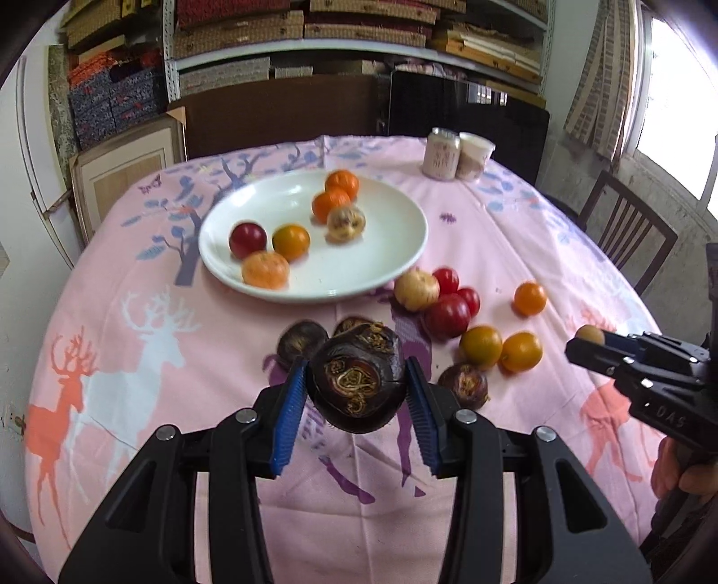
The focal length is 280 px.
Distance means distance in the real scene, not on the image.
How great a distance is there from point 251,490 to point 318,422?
137 mm

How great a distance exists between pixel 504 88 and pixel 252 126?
1219mm

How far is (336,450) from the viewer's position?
16.8 cm

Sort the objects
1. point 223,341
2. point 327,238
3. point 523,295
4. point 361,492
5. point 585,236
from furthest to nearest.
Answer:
point 585,236
point 327,238
point 523,295
point 223,341
point 361,492

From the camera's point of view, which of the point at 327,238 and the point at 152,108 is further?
the point at 152,108

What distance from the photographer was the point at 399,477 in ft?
0.513

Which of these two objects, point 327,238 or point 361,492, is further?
point 327,238

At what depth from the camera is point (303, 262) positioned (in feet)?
0.924

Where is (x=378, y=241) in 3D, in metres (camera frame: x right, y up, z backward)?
(0.027, 0.062, -0.311)

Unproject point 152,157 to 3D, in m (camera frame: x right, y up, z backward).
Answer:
(-0.835, 0.569, -0.801)

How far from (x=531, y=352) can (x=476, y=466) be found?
0.608 feet

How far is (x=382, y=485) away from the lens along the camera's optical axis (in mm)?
152

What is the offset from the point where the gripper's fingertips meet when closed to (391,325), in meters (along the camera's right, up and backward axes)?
(0.032, 0.009, -0.111)

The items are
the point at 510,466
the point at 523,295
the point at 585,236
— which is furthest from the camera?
the point at 585,236

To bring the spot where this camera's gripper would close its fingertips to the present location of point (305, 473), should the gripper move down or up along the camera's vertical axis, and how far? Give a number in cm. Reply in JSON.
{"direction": "down", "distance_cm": 8.3}

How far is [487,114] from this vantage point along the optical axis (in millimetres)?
998

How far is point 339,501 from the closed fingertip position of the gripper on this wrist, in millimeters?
100

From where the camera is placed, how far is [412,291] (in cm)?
23.2

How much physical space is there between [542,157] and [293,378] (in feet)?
5.935

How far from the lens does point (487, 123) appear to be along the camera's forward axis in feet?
3.373

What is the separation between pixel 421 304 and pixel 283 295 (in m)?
0.115

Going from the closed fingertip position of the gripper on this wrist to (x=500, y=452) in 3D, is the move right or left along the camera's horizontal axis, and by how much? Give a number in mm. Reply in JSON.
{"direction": "right", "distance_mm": 40}

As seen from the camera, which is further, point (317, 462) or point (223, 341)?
point (223, 341)

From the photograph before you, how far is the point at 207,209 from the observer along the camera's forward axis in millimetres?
360

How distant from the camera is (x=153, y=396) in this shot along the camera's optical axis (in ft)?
0.562

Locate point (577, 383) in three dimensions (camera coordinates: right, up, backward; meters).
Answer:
(0.222, -0.087, -0.199)

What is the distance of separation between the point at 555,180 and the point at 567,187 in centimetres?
9.2
